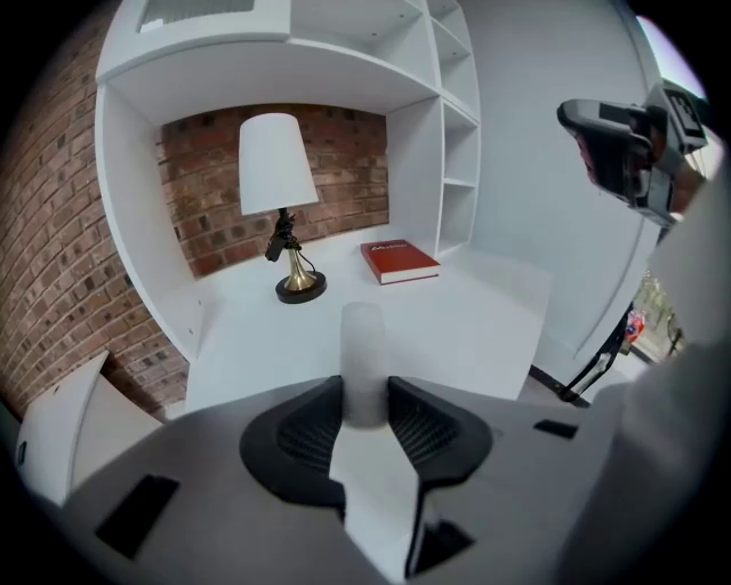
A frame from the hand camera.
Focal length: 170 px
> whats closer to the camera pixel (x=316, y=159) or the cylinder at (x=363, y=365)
the cylinder at (x=363, y=365)
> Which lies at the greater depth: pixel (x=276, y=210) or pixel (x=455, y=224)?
pixel (x=455, y=224)
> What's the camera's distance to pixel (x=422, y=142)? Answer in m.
0.42 m
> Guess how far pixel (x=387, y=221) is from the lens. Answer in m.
0.77 m
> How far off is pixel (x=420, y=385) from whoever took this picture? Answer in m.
0.09 m
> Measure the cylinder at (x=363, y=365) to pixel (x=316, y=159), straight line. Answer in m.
0.64 m
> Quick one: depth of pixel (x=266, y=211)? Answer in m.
0.47 m
